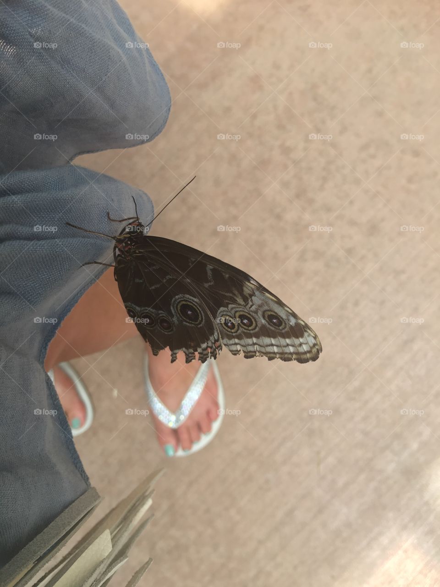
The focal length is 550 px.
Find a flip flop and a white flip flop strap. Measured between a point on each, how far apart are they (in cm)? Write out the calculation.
Flip flop: pixel (187, 404), depth ≈ 66.0 cm
White flip flop strap: pixel (185, 402), depth ≈ 66.0 cm
Gap across the image ≈ 0.3 cm
Depth gap = 66.0 - 66.0 = 0.0 cm
Distance = sqrt(gap across the image^2 + depth gap^2) = sqrt(0.3^2 + 0.0^2) = 0.3 cm
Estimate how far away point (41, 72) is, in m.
0.420
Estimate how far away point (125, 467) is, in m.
0.670
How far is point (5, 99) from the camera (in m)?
0.422
